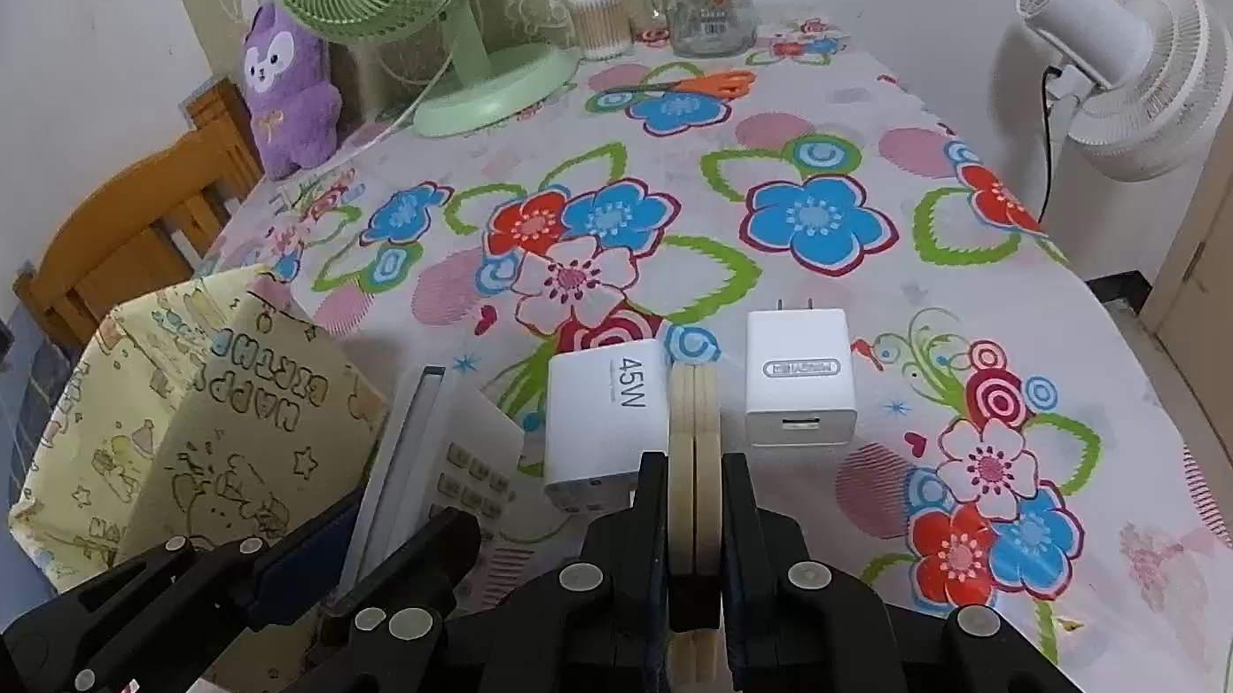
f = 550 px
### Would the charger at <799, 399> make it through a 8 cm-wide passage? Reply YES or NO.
YES

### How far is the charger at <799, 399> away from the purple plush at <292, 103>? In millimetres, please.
Best guess: 590 mm.

